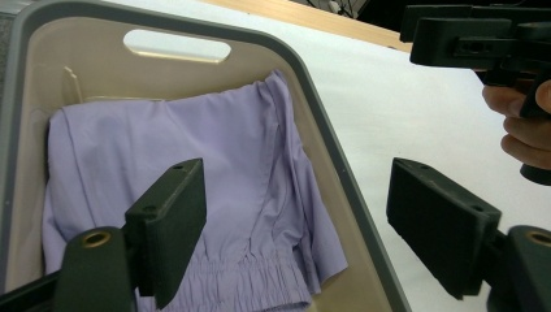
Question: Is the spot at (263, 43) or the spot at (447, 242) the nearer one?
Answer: the spot at (447, 242)

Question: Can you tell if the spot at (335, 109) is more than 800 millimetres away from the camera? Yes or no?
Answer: no

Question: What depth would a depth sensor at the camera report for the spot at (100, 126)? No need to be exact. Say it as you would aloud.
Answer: one hundred ninety-four millimetres

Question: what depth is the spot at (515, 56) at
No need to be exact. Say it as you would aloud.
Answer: one hundred thirty-seven millimetres

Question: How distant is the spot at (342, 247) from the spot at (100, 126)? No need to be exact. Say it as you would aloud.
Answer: one hundred ninety-two millimetres

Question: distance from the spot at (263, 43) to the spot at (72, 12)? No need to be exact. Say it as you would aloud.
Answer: one hundred thirty-seven millimetres

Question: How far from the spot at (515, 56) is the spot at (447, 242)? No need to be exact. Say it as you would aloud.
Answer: one hundred twenty millimetres

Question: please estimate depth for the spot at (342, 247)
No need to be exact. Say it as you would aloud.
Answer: two hundred six millimetres

